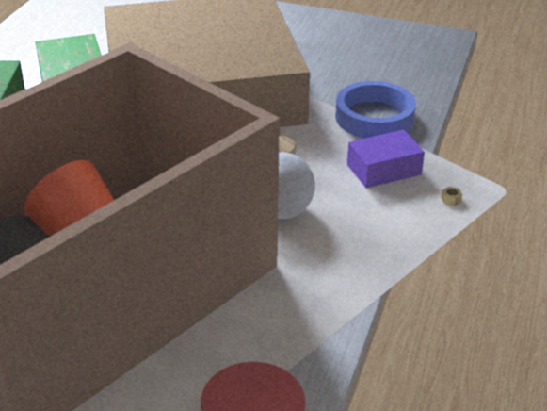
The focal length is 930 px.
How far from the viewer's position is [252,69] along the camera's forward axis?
3.505 ft

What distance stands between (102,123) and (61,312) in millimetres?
267

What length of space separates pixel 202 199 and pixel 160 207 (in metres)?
0.048

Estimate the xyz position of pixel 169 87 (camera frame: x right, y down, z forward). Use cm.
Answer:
(-9.8, -11.1, 87.4)

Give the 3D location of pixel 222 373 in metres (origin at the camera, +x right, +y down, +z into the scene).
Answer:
(-0.043, 0.143, 0.788)

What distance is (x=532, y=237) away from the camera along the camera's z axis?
202.9cm

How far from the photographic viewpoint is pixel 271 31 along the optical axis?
1.143 m

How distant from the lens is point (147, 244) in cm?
74.0

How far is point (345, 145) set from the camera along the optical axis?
107.2 centimetres

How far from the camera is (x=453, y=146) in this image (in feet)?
7.562

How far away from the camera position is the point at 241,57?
1091mm

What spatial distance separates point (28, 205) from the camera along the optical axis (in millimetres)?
817

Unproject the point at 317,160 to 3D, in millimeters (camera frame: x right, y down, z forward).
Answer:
(50, -50, 1048)

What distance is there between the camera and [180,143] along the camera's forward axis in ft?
2.968
